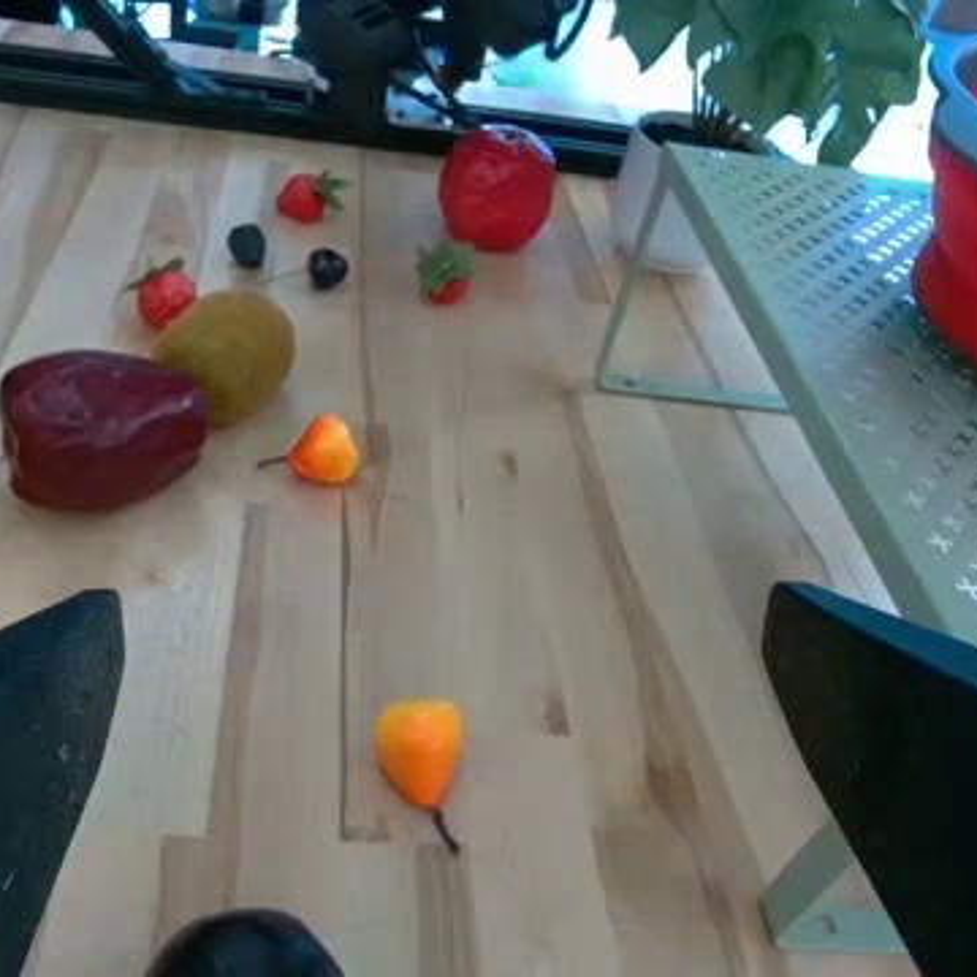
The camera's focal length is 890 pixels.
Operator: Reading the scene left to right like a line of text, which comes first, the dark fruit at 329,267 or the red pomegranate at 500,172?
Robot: the dark fruit
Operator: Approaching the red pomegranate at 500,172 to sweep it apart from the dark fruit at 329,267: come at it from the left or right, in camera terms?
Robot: left
